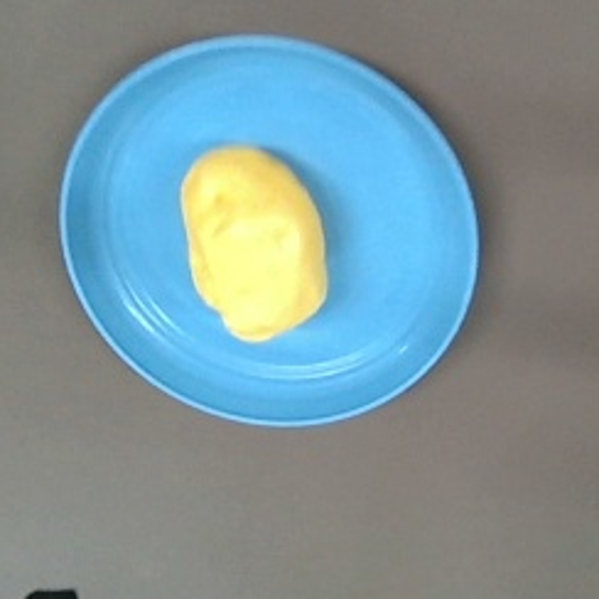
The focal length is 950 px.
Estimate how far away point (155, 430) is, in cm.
51.8
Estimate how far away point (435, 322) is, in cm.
46.9
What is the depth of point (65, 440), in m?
0.523
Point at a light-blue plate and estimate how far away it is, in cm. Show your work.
Pixel: (374, 163)
Edge pixels: (62, 231), (477, 231)
Apparent size = 477 − 62 = 415 px
Physical size ≈ 19.7 cm
Distance = focal length × physical size ÷ apparent size = 950 × 19.7 ÷ 415 = 45.1 cm
